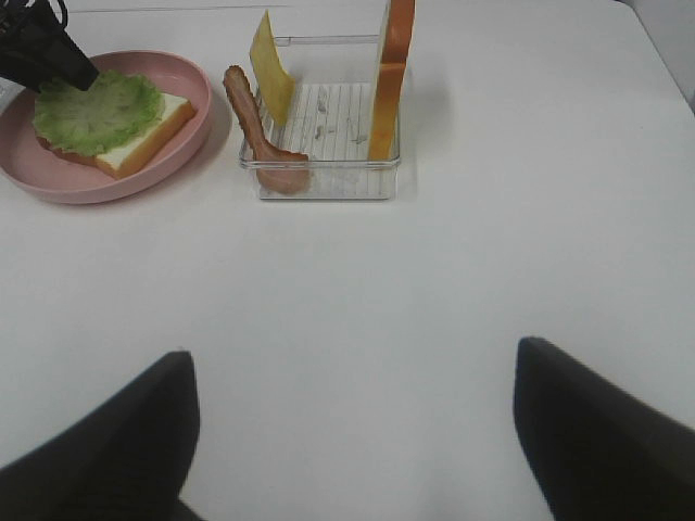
(1) distance from camera to the spot at pixel (447, 75)?
Options: 116 cm | 58 cm
Solution: 58 cm
(2) Could you work out the distance between the spot at pixel (289, 487) and the spot at pixel (264, 468)? Measure in cm. A rough figure will do.
Solution: 2 cm
(3) So which is further, the spot at pixel (54, 491) or the spot at pixel (264, 468)?
Options: the spot at pixel (264, 468) | the spot at pixel (54, 491)
Solution: the spot at pixel (264, 468)
